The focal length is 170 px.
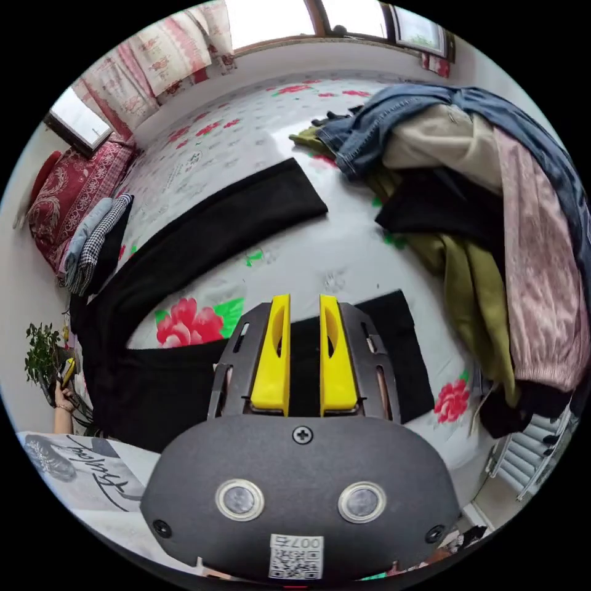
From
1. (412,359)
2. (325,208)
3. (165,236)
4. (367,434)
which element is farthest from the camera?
(165,236)

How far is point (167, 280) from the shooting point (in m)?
0.315

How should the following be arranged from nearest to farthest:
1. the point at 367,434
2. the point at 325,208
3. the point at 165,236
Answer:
the point at 367,434, the point at 325,208, the point at 165,236

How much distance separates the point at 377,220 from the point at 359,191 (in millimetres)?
89

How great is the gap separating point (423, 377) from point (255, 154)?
0.620 m

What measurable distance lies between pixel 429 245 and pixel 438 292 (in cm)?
8.0

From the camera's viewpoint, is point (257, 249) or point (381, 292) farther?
point (257, 249)

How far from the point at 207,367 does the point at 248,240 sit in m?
0.230

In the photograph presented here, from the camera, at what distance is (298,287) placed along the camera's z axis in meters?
0.265

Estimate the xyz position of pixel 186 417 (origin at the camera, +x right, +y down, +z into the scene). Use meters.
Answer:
(-0.206, 0.217, 0.245)

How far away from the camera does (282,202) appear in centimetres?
29.8

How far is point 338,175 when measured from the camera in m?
0.300

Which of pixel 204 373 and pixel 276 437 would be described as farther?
pixel 204 373

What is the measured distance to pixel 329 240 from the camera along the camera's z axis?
27.3cm

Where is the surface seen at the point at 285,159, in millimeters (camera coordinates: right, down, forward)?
(-25, -349, 340)

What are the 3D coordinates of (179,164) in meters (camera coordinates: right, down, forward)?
(-0.475, -0.559, 0.473)

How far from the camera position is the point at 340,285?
25.3 cm

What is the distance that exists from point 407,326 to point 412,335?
0.018 meters

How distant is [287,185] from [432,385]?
1.450 feet

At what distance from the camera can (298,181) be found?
1.002ft

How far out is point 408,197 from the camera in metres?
0.207

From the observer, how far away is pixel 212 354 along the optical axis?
256mm

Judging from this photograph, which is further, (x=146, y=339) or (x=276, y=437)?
(x=146, y=339)
